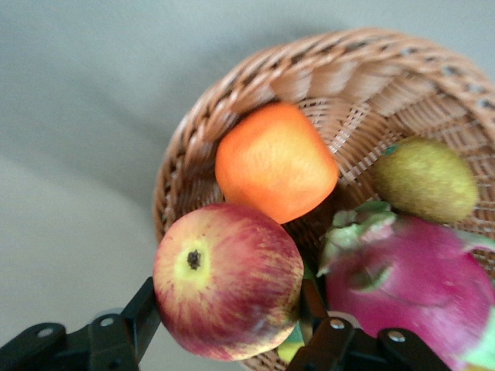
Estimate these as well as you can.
To fit around the orange at x=276, y=161, the fingers should spread 6.8 centimetres.
